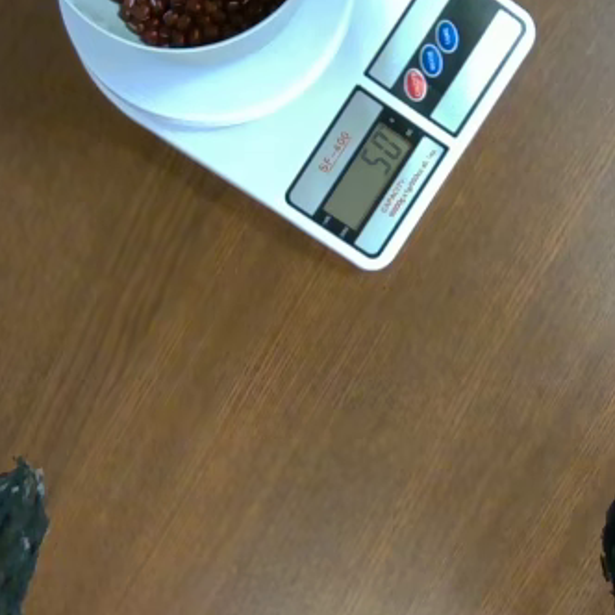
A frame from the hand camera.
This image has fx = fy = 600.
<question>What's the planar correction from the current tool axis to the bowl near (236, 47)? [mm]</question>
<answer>In the end effector's frame, pointing the fingers straight at the bowl near (236, 47) calls for a shift of 40 millimetres to the left and 57 millimetres up.</answer>
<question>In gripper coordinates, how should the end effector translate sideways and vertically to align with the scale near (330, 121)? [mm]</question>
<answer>Go 2 millimetres to the left and 21 millimetres up.</answer>
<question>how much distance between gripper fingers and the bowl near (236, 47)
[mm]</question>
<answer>Around 206 millimetres to the bowl near (236, 47).</answer>
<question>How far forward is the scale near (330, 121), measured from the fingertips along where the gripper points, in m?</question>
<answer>Approximately 0.233 metres.</answer>
